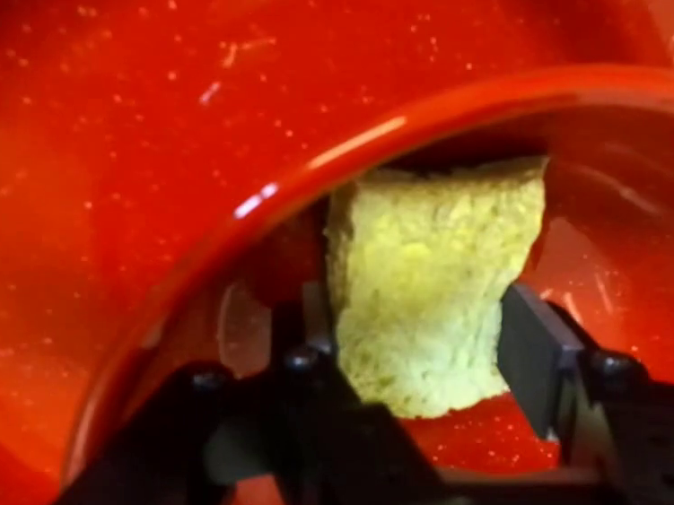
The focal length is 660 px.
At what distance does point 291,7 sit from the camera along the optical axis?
13.7 cm

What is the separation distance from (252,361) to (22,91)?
0.09 meters

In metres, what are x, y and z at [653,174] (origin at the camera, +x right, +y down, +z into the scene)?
(0.074, -0.018, 0.162)

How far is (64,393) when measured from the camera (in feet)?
0.55

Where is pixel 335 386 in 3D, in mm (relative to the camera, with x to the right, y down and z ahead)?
(0, 24, 117)

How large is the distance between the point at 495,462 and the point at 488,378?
42 millimetres

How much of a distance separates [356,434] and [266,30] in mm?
86

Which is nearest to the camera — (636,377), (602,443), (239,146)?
(602,443)

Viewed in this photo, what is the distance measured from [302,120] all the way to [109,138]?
0.142 ft

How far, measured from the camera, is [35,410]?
0.17 metres

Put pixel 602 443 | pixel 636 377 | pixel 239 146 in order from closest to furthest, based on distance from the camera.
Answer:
pixel 602 443 → pixel 636 377 → pixel 239 146

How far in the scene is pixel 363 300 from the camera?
157 mm

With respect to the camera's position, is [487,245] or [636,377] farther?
[487,245]

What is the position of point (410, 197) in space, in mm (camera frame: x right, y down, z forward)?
(16, -12, 148)

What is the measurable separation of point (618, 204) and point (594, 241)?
1.5 centimetres

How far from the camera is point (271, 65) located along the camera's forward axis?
142 millimetres

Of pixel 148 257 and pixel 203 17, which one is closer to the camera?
pixel 203 17

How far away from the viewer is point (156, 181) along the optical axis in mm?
147

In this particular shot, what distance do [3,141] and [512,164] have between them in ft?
0.37

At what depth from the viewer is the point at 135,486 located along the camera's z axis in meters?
0.09

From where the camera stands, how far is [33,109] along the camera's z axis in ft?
0.43

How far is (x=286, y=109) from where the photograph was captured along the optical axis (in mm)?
148
